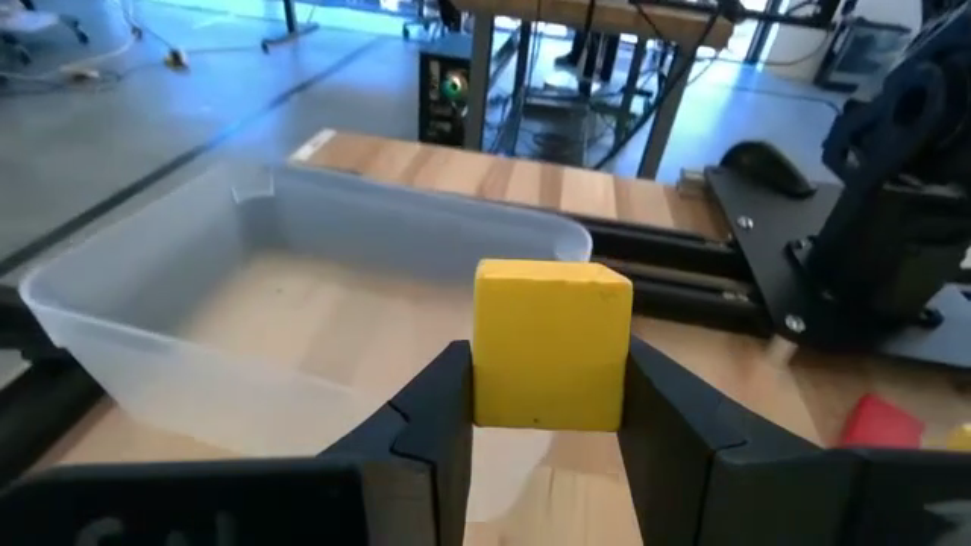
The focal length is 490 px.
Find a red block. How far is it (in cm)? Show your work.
Location: (882, 425)
Edge pixels: (847, 420), (922, 422)
Apparent span = sqrt((922 - 847)^2 + (422 - 420)^2) = 75 px
True span: about 3.3 cm
Depth = focal length * true span / apparent span = 490 * 3.3 / 75 = 21.6 cm
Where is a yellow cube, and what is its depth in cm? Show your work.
Location: (551, 335)
Edge pixels: (472, 342), (627, 348)
Apparent span = sqrt((627 - 472)^2 + (348 - 342)^2) = 155 px
True span: about 2.9 cm
Depth = focal length * true span / apparent span = 490 * 2.9 / 155 = 9.2 cm
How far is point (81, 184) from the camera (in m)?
1.876
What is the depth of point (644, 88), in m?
3.047
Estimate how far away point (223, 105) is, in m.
2.562
